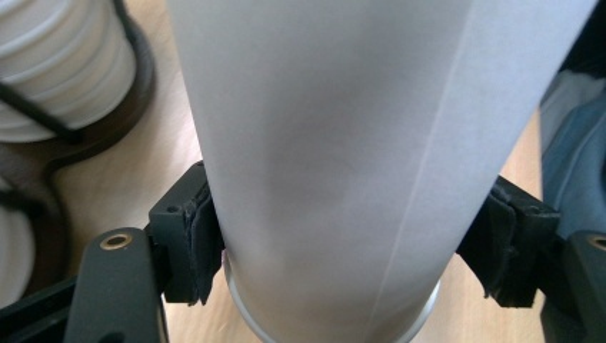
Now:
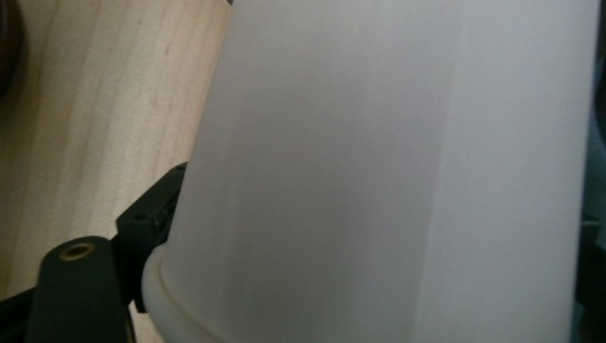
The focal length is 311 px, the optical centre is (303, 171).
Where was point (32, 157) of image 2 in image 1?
[147, 168]
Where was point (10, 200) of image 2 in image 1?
[129, 196]
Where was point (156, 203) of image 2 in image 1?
on the gripper
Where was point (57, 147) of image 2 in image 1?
[164, 162]
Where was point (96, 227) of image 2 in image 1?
hidden
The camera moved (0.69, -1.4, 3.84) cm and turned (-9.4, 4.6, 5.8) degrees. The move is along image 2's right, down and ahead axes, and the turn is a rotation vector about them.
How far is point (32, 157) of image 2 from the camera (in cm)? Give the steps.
In image 1: (147, 168)
Lens distortion: small
Corrected for the turn = (147, 168) rotated by (9.4, -4.6, -5.8) degrees = (110, 133)
Parallax in x = 110 - 32 = 78 px
Pixels from centre = 110 - 303 = -193 px
Depth = (focal length · move right - pixels from centre · move ahead) / parallax = (311 · 0.69 - (-193) · 3.84) / 78 = (214.59 - (-741.12)) / 78 = 955.71 / 78 = 12.3 cm
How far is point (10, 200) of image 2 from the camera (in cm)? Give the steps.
In image 1: (129, 196)
Lens distortion: small
Corrected for the turn = (129, 196) rotated by (9.4, -4.6, -5.8) degrees = (97, 164)
Parallax in x = 97 - 10 = 87 px
Pixels from centre = 97 - 303 = -206 px
Depth = (focal length · move right - pixels from centre · move ahead) / parallax = (311 · 0.69 - (-206) · 3.84) / 87 = (214.59 - (-791.04)) / 87 = 1005.63 / 87 = 11.6 cm
